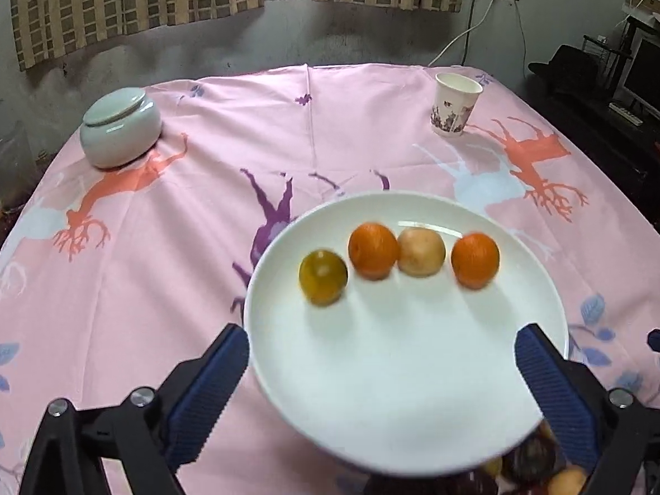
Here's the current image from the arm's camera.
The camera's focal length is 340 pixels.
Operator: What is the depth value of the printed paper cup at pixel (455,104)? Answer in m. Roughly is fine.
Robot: The depth is 0.46 m.
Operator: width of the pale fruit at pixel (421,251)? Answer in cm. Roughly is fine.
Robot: Just about 4 cm.
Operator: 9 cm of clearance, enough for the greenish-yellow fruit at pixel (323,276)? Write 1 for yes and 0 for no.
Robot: 1
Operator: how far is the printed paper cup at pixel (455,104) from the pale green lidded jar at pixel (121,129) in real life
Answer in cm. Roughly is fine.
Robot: I'd say 47 cm.
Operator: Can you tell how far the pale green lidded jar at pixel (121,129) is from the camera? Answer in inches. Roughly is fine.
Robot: Close to 14 in.
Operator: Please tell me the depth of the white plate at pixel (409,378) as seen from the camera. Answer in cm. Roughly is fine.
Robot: Somewhere near 24 cm.
